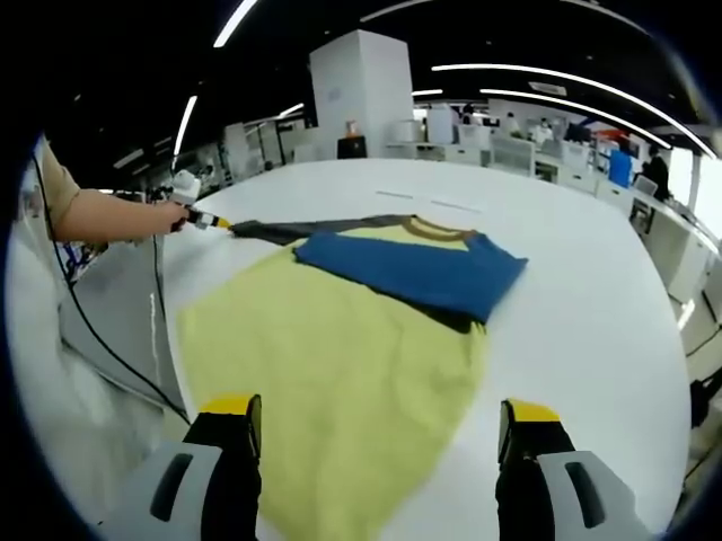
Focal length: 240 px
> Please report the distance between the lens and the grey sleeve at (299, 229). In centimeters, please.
Estimated at 43.3 centimeters.
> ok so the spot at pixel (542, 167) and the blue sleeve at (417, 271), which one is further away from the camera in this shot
That's the spot at pixel (542, 167).
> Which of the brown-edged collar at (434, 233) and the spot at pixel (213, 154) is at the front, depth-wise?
The brown-edged collar at (434, 233).
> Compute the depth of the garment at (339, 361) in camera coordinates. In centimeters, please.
The depth is 18.2 centimeters.
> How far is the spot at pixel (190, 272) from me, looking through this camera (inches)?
Around 15.7 inches.
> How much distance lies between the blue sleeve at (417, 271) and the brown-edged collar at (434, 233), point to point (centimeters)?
approx 11.8 centimeters
